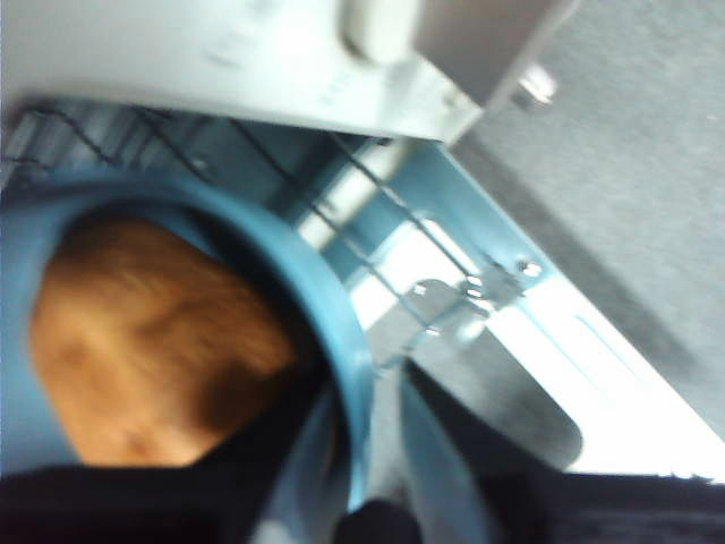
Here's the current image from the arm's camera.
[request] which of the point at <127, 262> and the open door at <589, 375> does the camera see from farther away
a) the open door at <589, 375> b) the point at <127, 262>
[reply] a)
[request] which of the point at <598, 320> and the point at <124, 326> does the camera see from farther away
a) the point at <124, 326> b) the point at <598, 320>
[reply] b)
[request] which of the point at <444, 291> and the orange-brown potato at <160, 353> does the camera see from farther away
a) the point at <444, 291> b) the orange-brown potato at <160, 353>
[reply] a)
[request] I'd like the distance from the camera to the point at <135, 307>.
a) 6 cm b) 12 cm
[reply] b)
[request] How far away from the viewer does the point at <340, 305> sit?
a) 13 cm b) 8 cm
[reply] a)
